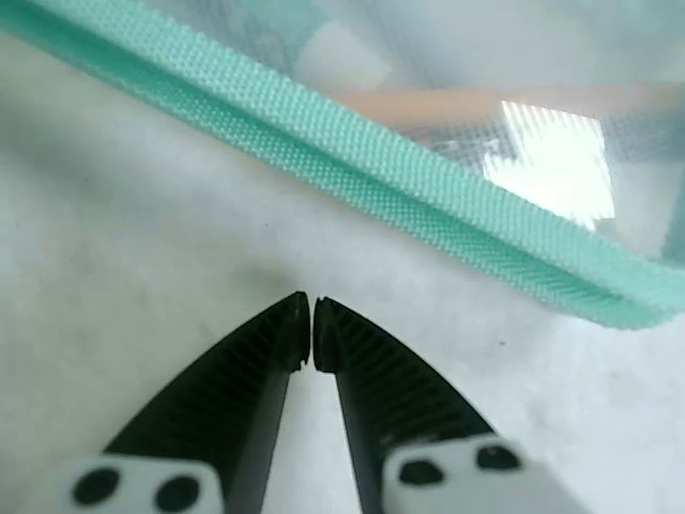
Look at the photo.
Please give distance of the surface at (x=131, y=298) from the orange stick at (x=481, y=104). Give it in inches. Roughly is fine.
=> about 5 in
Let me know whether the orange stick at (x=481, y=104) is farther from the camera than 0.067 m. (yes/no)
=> yes
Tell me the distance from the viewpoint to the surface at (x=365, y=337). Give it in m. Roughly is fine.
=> about 0.12 m
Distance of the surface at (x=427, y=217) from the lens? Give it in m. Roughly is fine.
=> about 0.10 m
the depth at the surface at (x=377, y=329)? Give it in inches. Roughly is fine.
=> about 5 in
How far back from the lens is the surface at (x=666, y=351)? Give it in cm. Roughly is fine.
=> about 15 cm
